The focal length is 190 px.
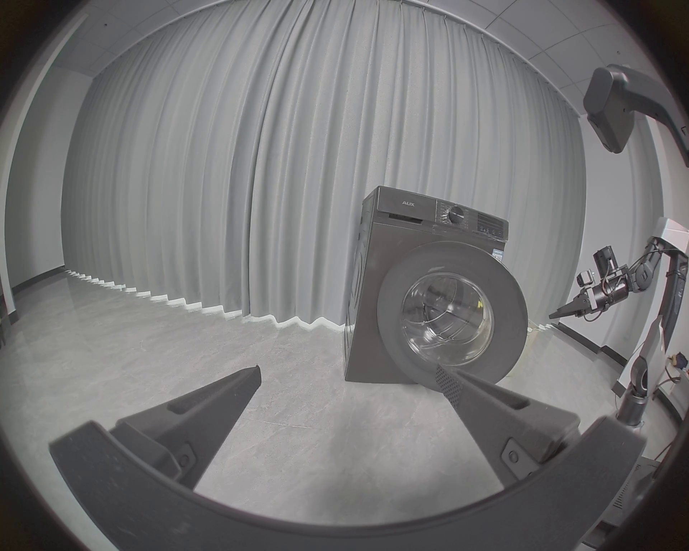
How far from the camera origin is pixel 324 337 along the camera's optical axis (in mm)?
1141

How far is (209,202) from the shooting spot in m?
0.983

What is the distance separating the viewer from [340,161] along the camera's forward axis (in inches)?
39.25

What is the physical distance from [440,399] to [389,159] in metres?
1.315

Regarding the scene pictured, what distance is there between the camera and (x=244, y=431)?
1.591 feet

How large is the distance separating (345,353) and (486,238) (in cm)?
83.9

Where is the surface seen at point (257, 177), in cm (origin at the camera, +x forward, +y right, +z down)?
(95.4, -50.6, -57.5)

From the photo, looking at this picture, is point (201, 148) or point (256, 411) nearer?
point (256, 411)

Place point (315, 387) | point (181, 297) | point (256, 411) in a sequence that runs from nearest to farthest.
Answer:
1. point (256, 411)
2. point (315, 387)
3. point (181, 297)

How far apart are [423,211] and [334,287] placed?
0.754 m

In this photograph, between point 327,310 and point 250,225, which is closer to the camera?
point 250,225

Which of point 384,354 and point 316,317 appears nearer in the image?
point 384,354

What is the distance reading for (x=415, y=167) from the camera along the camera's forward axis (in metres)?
1.008

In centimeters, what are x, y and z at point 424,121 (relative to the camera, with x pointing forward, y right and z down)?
(91.6, 51.5, -98.2)

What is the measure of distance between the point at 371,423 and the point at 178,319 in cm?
131.9

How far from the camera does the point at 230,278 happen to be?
1127 millimetres

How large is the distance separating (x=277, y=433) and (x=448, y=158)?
165.3cm

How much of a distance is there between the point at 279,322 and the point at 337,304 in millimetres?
422

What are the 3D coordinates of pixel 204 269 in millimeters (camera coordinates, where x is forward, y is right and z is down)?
(1092, -950, -35)

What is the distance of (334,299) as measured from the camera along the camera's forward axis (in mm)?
1220

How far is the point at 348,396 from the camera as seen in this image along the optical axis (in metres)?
0.724

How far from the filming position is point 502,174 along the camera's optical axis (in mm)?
1014

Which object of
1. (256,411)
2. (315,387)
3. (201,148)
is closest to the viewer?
(256,411)
